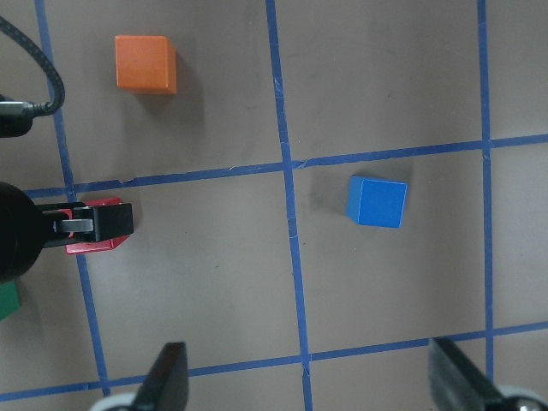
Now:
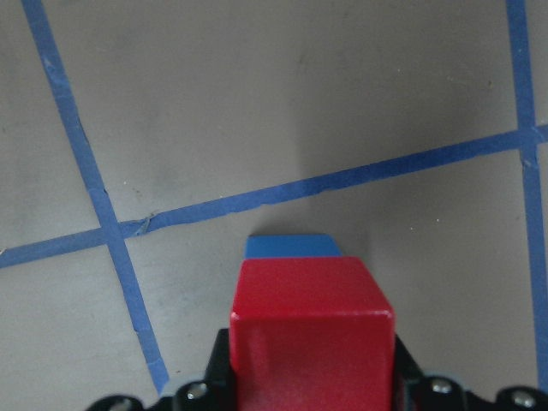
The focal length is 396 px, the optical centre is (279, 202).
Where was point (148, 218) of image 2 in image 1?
[306, 160]
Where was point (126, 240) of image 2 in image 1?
[293, 170]
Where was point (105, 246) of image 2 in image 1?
[282, 171]
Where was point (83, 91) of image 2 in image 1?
[289, 96]
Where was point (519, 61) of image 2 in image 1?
[484, 109]
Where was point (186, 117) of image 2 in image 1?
[333, 114]
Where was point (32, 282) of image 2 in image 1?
[242, 186]
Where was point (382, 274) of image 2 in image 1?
[412, 203]
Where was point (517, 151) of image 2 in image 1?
[481, 150]
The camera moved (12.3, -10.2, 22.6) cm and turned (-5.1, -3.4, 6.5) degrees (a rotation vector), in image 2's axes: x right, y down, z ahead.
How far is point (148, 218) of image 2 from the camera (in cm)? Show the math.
Same point in image 1: (306, 160)
Lens distortion: small
Corrected for the turn = (306, 160) rotated by (5.1, 3.4, -6.5) degrees = (323, 119)
Shift in x = 323 − 148 = 175 px
Pixels from centre = 323 − 279 = 44 px
Depth = (focal length × move right − pixels from centre × move ahead) ÷ shift = (396 × 12.3 − 44 × 22.6) ÷ 175 = (4870.8 − 994.4) ÷ 175 = 3876.4 ÷ 175 = 22.2 cm
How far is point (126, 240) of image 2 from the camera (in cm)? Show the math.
Same point in image 1: (293, 170)
Lens distortion: small
Corrected for the turn = (293, 170) rotated by (5.1, 3.4, -6.5) degrees = (311, 131)
Shift in x = 311 − 126 = 185 px
Pixels from centre = 311 − 279 = 32 px
Depth = (focal length × move right − pixels from centre × move ahead) ÷ shift = (396 × 12.3 − 32 × 22.6) ÷ 185 = (4870.8 − 723.2) ÷ 185 = 4147.6 ÷ 185 = 22.4 cm
